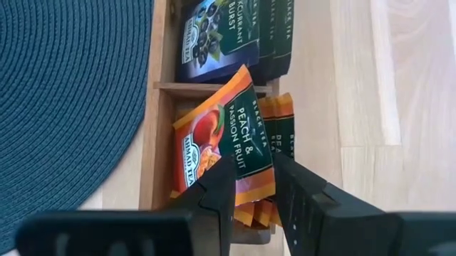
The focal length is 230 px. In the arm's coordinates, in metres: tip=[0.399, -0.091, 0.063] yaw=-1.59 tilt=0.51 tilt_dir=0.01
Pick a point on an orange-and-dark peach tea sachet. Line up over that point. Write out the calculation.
Orange-and-dark peach tea sachet: pixel (224, 135)
Spot straight below the gripper: (249, 166)
Gap right in the image ≈ -0.012 m
Gap up in the image ≈ 0.016 m
Image right, in the arm's axes = (cos(yaw), sin(yaw)) = (cos(-1.59), sin(-1.59)) = (-0.019, -1.000)
Image up, in the arm's axes = (-sin(yaw), cos(yaw)) = (1.000, -0.019)
Move = gap right · image right + gap up · image up = -0.012 · (-0.019, -1.000) + 0.016 · (1.000, -0.019) = (0.016, 0.012) m
Target = tip + move = (0.399, -0.091) + (0.016, 0.012) = (0.415, -0.079) m
Distance to move = √(0.016² + 0.012²) = 0.02000 m
Lined up before the move (within 0.02 m)? 0.02000 ≥ 0.02, so no
